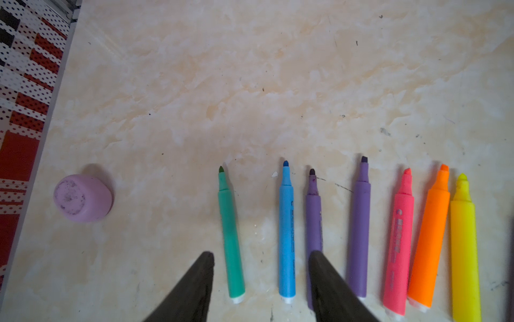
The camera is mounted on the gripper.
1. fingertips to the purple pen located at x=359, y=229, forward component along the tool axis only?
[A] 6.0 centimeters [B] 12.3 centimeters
[A] 6.0 centimeters
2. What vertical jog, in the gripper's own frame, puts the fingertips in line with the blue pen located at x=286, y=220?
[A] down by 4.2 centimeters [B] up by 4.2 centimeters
[A] down by 4.2 centimeters
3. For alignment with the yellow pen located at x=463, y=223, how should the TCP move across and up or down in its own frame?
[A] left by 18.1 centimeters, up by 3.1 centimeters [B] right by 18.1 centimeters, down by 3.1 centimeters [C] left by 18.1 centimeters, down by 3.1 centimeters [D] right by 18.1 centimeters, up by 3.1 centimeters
[B] right by 18.1 centimeters, down by 3.1 centimeters
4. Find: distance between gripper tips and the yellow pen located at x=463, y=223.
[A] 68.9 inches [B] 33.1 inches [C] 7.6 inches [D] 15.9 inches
[C] 7.6 inches
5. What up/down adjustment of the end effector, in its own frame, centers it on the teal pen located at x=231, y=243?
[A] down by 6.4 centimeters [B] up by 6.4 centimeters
[A] down by 6.4 centimeters
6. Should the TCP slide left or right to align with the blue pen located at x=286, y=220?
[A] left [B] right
[B] right
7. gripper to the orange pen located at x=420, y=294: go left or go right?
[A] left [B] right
[B] right
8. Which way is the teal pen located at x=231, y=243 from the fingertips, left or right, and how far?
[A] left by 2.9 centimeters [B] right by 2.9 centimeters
[A] left by 2.9 centimeters
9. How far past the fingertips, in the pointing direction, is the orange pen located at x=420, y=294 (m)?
0.024 meters
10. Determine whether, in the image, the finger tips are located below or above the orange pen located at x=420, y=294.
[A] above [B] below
[A] above
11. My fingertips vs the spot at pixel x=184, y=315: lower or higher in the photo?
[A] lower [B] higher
[B] higher
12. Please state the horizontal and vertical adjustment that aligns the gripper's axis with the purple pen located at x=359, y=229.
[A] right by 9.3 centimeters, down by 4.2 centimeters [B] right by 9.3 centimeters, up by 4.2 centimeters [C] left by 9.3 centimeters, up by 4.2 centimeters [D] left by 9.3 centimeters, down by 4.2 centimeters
[A] right by 9.3 centimeters, down by 4.2 centimeters
